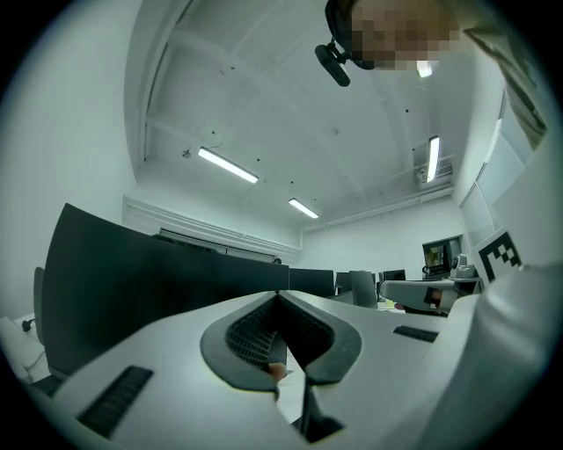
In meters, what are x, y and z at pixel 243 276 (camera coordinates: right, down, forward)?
(-0.081, 0.114, 0.277)

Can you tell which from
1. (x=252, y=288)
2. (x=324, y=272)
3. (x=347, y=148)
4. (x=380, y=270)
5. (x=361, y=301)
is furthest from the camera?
(x=380, y=270)

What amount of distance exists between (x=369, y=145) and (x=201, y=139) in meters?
3.353

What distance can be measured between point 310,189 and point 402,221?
2.721m

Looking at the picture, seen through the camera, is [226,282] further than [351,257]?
No

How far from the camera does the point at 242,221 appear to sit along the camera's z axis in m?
3.580

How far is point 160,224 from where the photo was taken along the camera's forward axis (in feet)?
7.706

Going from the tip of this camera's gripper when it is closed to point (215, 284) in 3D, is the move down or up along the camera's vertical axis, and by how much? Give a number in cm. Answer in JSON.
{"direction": "down", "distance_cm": 6.4}

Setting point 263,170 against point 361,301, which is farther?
point 263,170

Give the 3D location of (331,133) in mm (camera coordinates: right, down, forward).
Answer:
(935, -1686, 2063)

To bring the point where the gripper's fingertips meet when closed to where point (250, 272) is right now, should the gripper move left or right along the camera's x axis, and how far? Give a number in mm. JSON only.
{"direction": "left", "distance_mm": 77}

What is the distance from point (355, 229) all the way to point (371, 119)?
117.10 inches

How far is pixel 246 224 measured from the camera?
3.651 m

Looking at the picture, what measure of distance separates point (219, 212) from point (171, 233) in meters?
1.265

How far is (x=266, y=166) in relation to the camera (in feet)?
9.377

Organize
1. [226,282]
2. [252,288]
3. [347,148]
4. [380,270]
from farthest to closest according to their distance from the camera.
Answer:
[380,270], [347,148], [252,288], [226,282]

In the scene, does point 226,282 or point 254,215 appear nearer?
point 226,282

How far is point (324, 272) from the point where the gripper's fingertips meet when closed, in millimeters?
1093

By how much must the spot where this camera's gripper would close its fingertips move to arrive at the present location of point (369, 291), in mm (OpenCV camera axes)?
(659, 443, 708)

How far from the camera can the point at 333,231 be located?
4.269 meters

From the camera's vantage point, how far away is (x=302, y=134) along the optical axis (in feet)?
7.076

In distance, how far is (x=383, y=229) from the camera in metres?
3.199

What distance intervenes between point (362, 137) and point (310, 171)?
4.456ft

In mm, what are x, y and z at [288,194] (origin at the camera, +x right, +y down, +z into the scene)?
(228, -871, 3750)

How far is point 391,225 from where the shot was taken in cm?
305.6

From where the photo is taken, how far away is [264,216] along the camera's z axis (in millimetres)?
4142

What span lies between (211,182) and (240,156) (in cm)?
118.9
